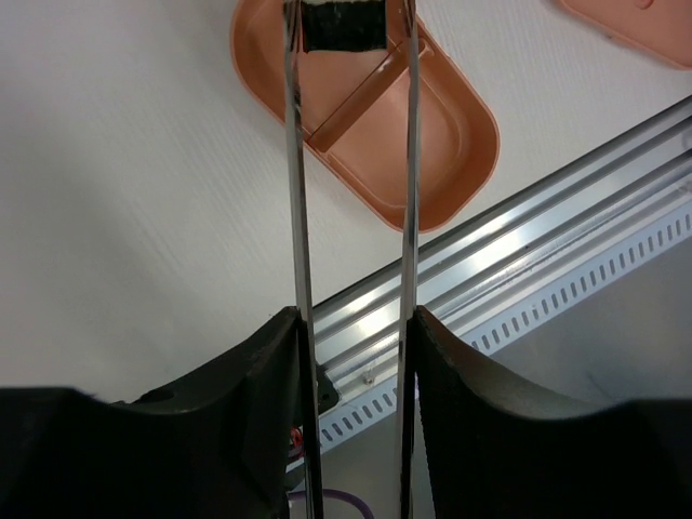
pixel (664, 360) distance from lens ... 19 inches.
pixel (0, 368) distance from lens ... 12 inches.
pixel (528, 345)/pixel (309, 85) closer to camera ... Pixel (309, 85).
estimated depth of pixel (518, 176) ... 14 inches.
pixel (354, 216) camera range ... 13 inches.
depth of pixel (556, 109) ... 13 inches.
